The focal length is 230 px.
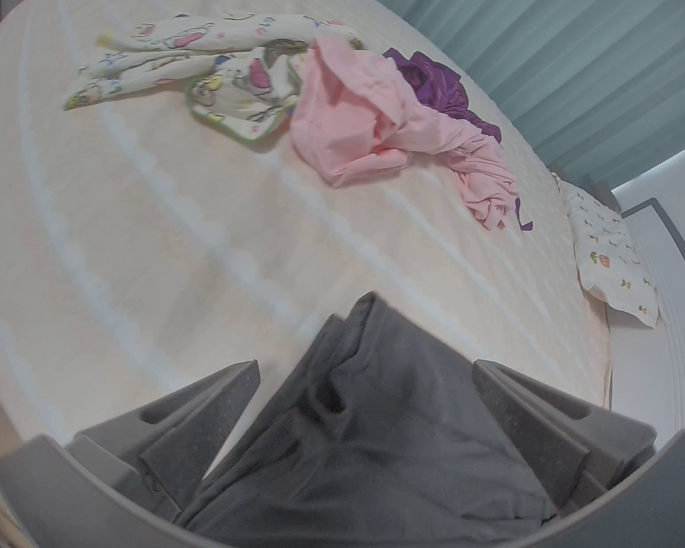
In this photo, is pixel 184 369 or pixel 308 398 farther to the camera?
pixel 308 398

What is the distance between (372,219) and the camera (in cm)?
20.8

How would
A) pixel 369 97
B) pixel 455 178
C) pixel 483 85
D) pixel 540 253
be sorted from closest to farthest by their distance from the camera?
pixel 369 97
pixel 455 178
pixel 540 253
pixel 483 85

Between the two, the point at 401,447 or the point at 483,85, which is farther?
the point at 483,85

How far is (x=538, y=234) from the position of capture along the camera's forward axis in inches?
16.21

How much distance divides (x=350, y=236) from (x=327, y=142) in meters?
0.080

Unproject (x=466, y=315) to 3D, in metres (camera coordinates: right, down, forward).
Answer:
(0.132, 0.047, 0.228)

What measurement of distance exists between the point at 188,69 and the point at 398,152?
0.720 feet

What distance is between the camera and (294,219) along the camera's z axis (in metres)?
0.175

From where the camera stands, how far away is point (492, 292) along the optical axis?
261 millimetres

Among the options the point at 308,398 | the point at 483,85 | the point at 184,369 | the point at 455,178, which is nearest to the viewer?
the point at 184,369

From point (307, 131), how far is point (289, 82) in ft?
0.213

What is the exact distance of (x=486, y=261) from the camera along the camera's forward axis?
274mm

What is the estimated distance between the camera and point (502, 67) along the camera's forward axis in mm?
757

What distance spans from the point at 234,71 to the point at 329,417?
0.271 meters

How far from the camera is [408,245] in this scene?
0.716 ft

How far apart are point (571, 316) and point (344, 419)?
0.586 m

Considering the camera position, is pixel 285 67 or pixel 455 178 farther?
pixel 455 178

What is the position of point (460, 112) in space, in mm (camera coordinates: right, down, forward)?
(197, -271, 306)

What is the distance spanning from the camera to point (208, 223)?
146 mm

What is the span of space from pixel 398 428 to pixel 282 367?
0.097 meters

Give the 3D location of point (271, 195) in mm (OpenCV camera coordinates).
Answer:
(-55, -59, 171)

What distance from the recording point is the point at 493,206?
274 millimetres
